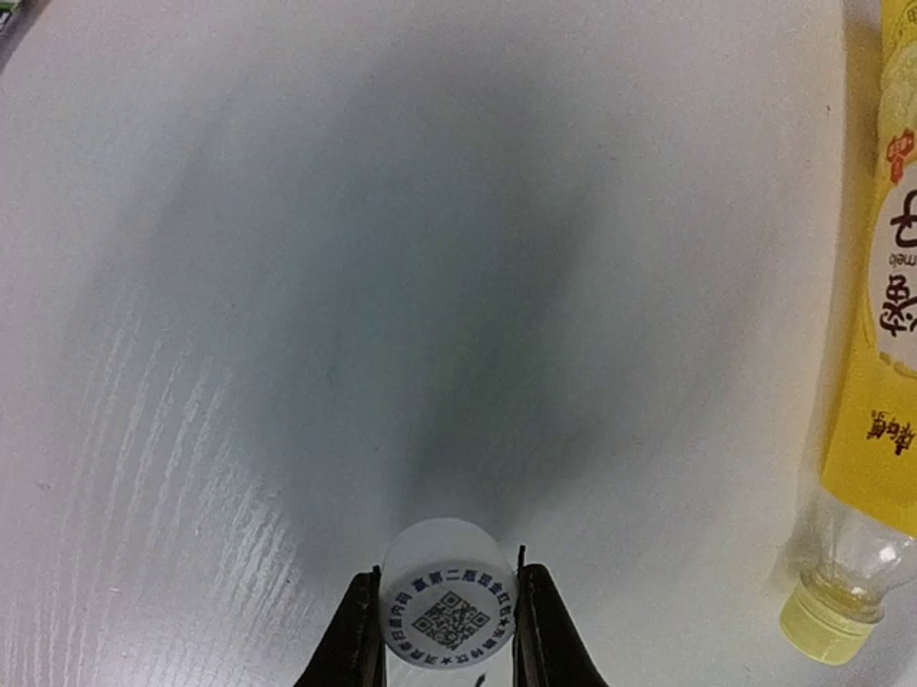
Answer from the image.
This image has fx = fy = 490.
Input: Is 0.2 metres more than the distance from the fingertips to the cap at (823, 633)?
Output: yes
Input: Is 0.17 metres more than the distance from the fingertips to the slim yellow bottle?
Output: yes
